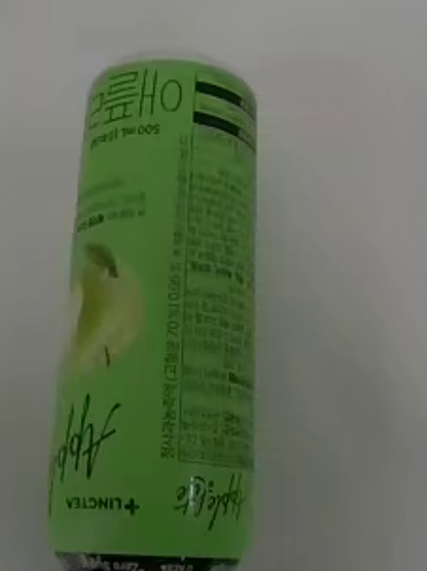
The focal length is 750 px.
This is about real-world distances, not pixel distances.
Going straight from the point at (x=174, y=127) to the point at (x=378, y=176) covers 10 centimeters.
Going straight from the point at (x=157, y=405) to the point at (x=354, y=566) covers 10 centimeters.
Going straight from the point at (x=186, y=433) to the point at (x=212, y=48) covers 19 centimeters.
